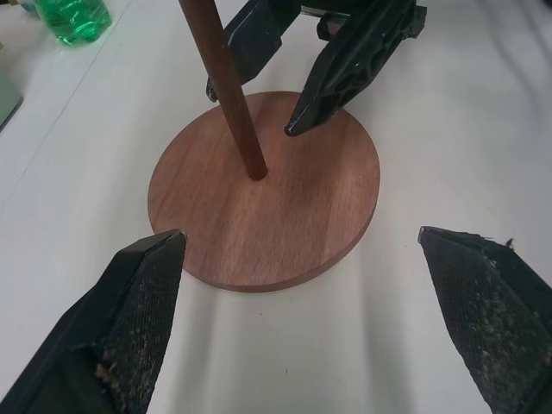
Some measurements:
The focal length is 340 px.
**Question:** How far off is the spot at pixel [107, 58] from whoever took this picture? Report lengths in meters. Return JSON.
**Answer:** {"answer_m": 0.315}

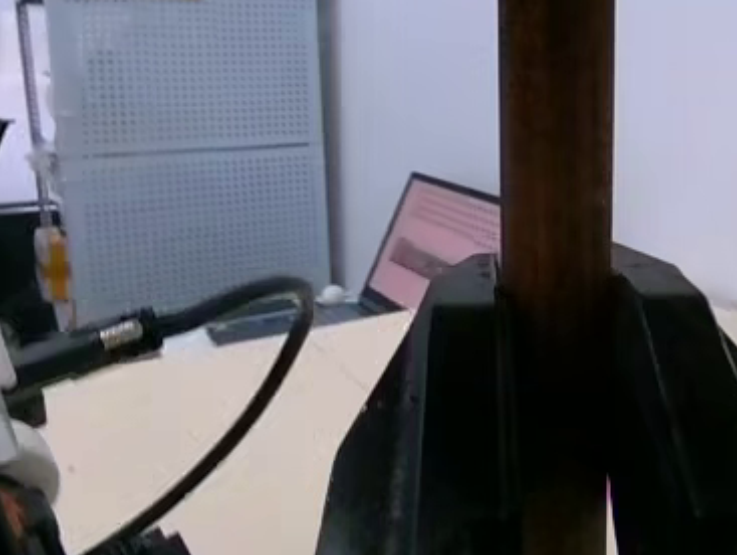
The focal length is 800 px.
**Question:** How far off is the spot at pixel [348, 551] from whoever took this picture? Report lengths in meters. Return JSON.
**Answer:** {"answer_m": 0.062}

